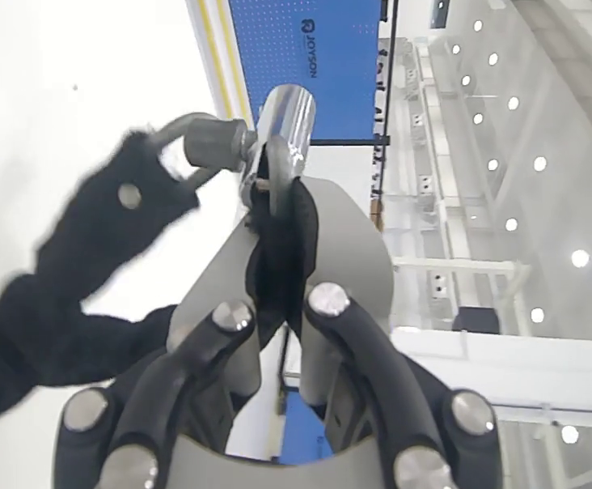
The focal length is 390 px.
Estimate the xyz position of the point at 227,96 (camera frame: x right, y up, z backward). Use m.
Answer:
(-0.506, 1.099, -2.815)

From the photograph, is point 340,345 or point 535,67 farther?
point 535,67

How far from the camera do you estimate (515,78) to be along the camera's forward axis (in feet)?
17.551

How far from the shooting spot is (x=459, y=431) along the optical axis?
71 millimetres

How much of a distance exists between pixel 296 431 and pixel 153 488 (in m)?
4.392

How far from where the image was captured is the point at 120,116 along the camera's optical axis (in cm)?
31.3

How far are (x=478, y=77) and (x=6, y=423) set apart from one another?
6721mm

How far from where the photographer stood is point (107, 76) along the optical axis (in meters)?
0.292

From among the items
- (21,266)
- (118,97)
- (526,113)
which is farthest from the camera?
(526,113)

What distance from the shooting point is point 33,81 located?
0.728 ft

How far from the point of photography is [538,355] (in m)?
3.924

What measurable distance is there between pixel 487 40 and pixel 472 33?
0.238m

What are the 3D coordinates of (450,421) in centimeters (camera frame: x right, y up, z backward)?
(2.8, -3.2, -7.3)

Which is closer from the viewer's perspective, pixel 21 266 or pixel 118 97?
pixel 21 266

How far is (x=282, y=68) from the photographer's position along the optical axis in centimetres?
268.3

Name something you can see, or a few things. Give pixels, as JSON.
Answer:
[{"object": "black fabric strap", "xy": [92, 258]}, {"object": "shiny silver cylindrical metal lock", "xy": [285, 125]}]

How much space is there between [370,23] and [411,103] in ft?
11.768

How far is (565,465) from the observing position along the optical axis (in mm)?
4586
